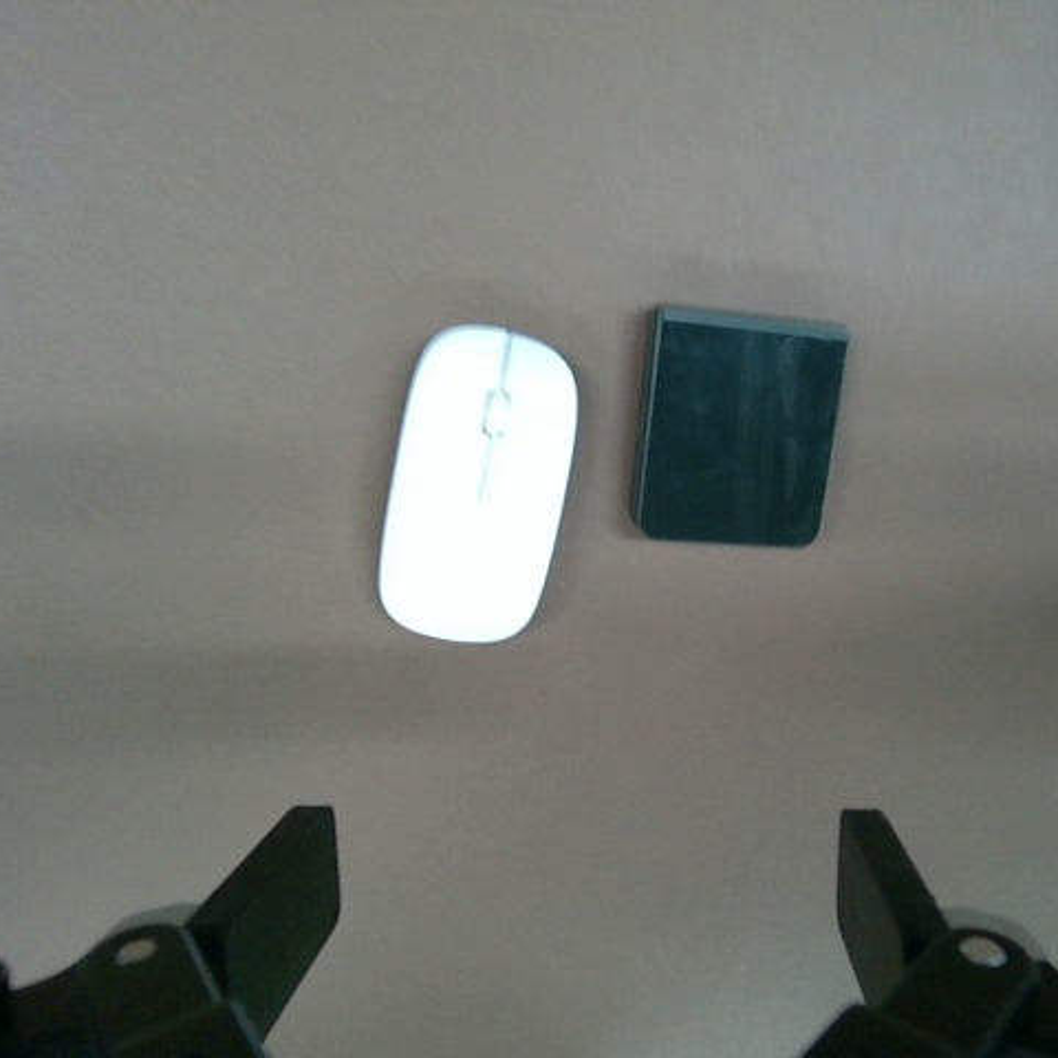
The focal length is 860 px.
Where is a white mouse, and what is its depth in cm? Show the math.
Location: (490, 408)
Edges: (450, 640), (506, 332)
Apparent span = sqrt((506 - 450)^2 + (640 - 332)^2) = 313 px
Actual span ≈ 10.8 cm
Depth = focal length * actual span / apparent span = 860 * 10.8 / 313 = 29.7 cm
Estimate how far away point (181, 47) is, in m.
0.263
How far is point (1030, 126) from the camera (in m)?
0.317
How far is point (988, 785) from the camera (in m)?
0.387
